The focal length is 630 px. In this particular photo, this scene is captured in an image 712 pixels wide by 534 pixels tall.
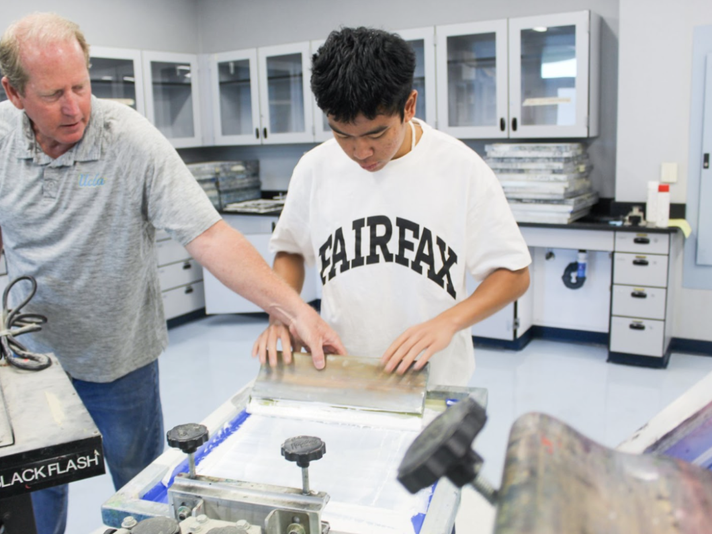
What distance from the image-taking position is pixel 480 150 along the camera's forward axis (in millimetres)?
4249

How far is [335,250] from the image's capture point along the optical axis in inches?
52.1

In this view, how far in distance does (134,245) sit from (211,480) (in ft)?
2.57

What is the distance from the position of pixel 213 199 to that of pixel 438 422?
4387 millimetres

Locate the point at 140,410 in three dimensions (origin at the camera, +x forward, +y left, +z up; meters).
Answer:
(1.55, 0.53, -0.35)

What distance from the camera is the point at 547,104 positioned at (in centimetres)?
361

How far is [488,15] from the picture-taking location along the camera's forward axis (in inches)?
158

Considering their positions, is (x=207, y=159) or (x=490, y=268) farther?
(x=207, y=159)

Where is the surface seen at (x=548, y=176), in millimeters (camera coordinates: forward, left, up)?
(3533, -1069, 504)

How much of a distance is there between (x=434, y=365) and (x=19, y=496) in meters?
0.80

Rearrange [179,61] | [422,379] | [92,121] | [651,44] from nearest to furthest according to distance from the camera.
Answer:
[422,379], [92,121], [651,44], [179,61]

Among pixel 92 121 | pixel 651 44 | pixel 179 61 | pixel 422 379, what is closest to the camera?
pixel 422 379

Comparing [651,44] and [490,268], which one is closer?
[490,268]

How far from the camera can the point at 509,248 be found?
1.25 m

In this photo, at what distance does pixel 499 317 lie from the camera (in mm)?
3718

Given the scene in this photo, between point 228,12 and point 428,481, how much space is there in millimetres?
5175

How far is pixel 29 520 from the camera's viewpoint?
0.83 meters

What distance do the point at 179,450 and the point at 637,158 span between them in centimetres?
329

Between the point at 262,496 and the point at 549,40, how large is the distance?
11.3 ft

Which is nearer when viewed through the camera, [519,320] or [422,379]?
[422,379]

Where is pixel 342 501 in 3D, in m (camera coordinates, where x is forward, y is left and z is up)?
(0.86, 0.02, -0.32)

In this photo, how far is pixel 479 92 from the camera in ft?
12.6

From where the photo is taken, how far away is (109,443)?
1539mm
